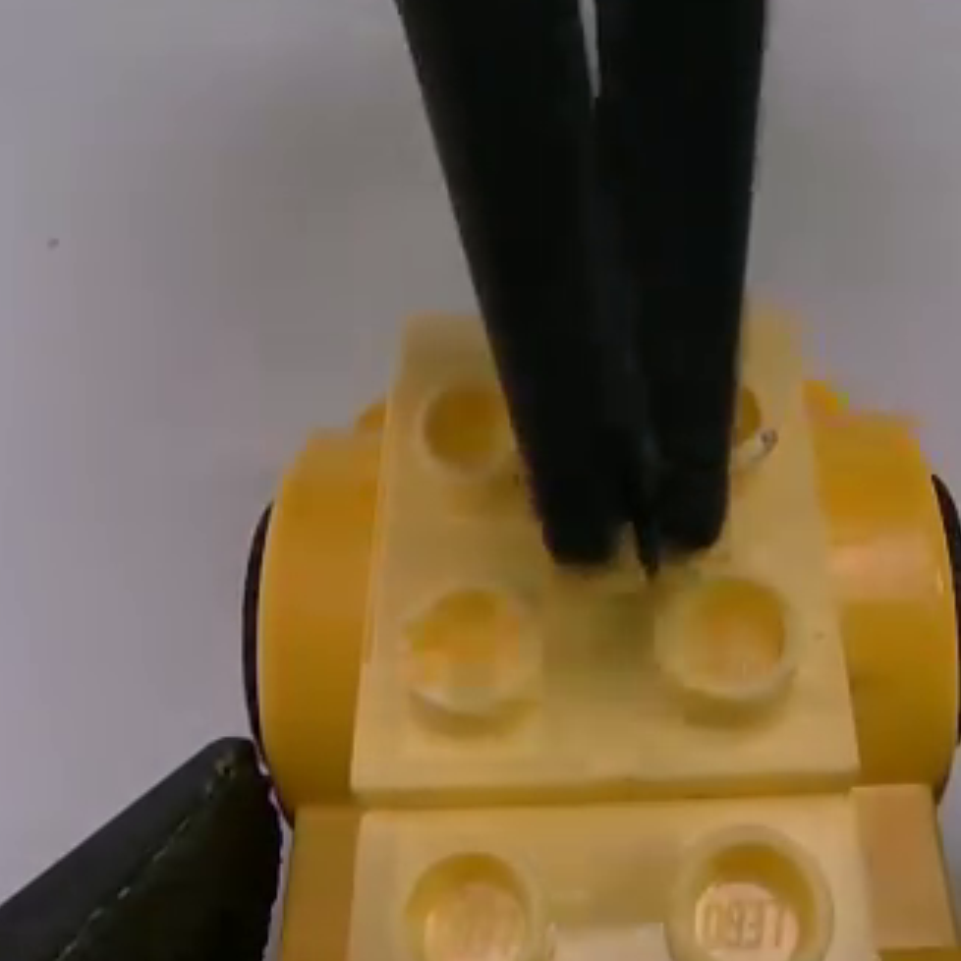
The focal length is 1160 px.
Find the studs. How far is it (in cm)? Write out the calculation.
Position in the image: (729, 635)
Edges: (725, 573), (725, 720)
Apparent size = 720 − 573 = 147 px
Physical size ≈ 1.0 cm
Distance = focal length × physical size ÷ apparent size = 1160 × 1.0 ÷ 147 = 7.9 cm
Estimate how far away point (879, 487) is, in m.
0.094
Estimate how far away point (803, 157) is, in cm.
16.4
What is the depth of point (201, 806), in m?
0.081
